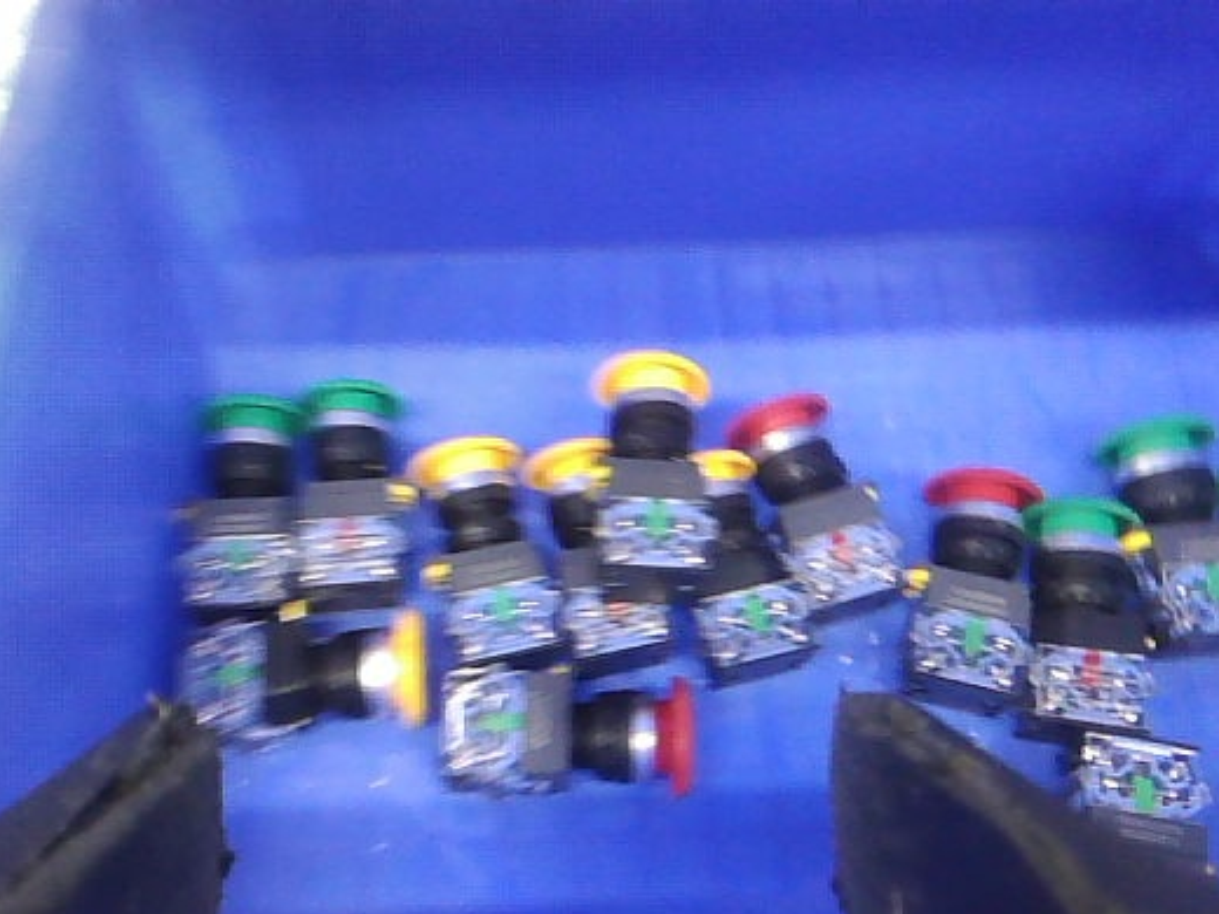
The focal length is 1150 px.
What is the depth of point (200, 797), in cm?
10.4
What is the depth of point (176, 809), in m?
0.098
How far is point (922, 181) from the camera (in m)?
0.438
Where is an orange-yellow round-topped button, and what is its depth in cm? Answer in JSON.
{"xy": [627, 373], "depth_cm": 38.4}
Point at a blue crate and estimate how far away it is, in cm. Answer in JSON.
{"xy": [966, 221], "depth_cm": 45.9}
